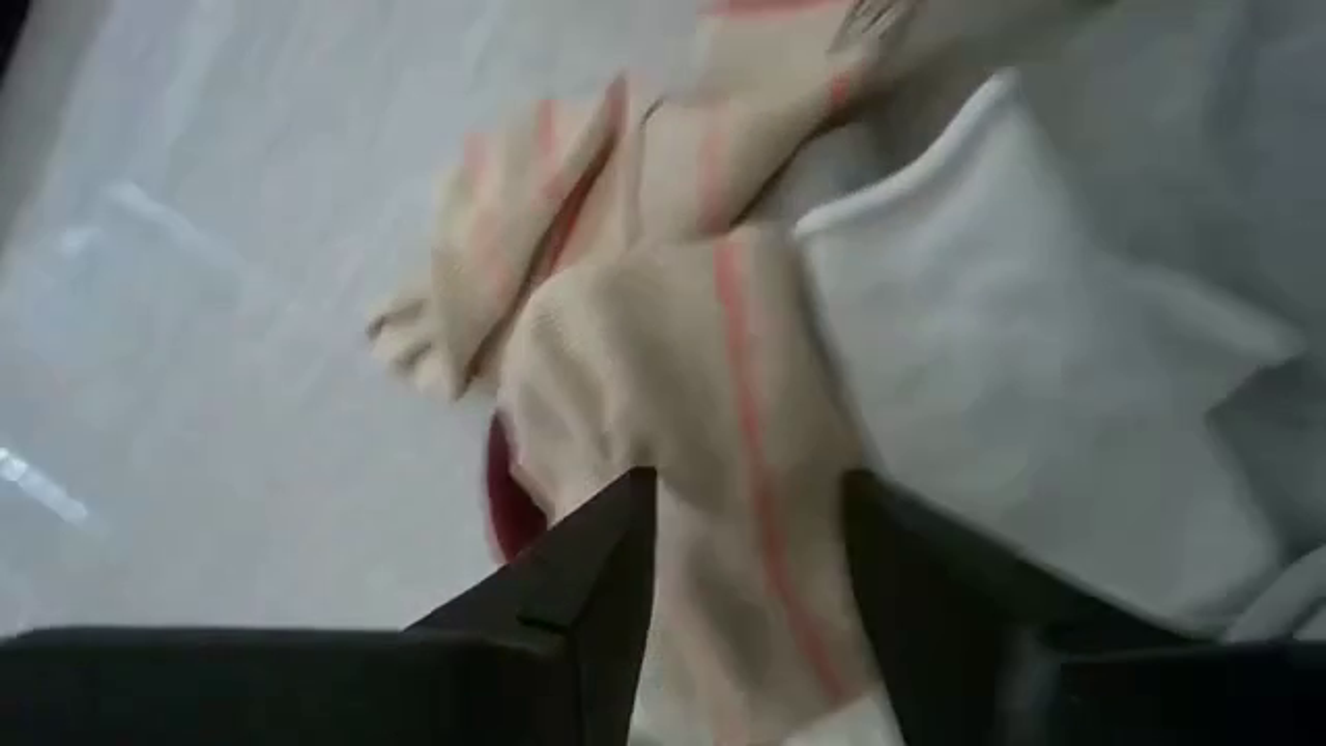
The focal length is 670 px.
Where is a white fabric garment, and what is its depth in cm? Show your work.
Position in the image: (1039, 359)
Edges: (860, 193), (1270, 573)
Size in the image = sqrt((1270 - 860)^2 + (573 - 193)^2) = 559 px
True size ≈ 7.5 cm
Distance from the camera = focal length * true size / size in the image = 670 * 7.5 / 559 = 9.0 cm
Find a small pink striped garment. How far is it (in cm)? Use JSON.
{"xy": [606, 303], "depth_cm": 10.3}
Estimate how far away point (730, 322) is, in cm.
10.0
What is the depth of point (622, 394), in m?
0.100
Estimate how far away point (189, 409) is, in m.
0.198
